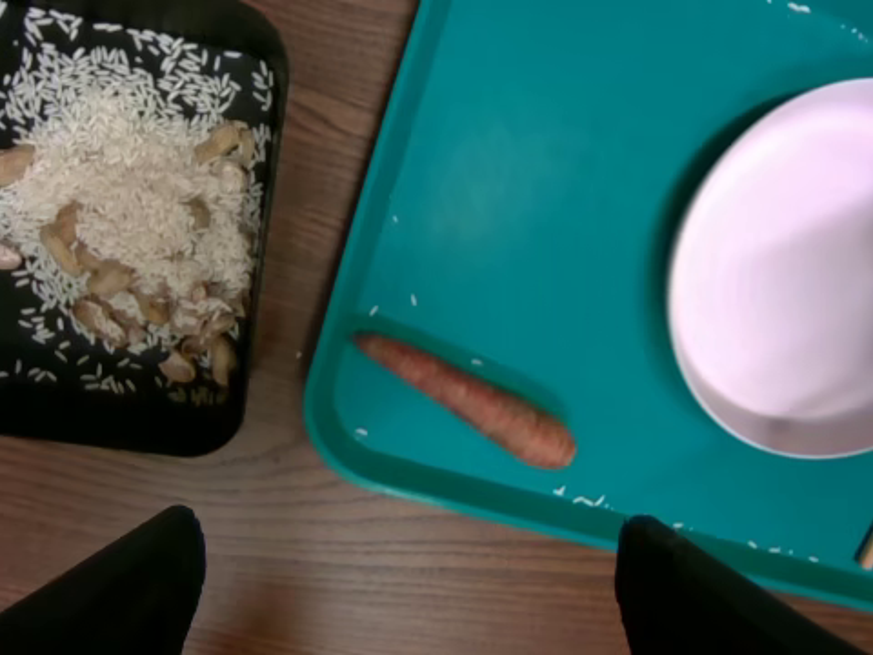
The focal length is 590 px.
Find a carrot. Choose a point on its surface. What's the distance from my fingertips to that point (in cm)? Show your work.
Where the fingertips would meet: pixel (406, 539), depth: about 9.5 cm
Carrot: pixel (510, 421), depth: about 28.5 cm
Forward = object depth - fingertip depth = 28.5 - 9.5 = 19.0 cm
Right of the fingertips: about 4.8 cm
Down from the fingertips: about 1.0 cm
Distance = sqrt(forward^2 + right^2 + down^2) = sqrt(19.0^2 + 4.8^2 + 1.0^2) = 19.6 cm
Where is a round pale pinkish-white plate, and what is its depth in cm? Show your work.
Pixel: (833, 264)
Edges: (831, 86), (831, 457)
Span in the image = 457 - 86 = 371 px
Physical span: about 19.7 cm
Distance = focal length * physical span / span in the image = 590 * 19.7 / 371 = 31.3 cm
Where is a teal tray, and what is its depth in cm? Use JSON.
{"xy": [575, 102], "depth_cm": 27.7}
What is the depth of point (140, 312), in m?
0.27
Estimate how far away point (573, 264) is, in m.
0.29
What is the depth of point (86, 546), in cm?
30.3
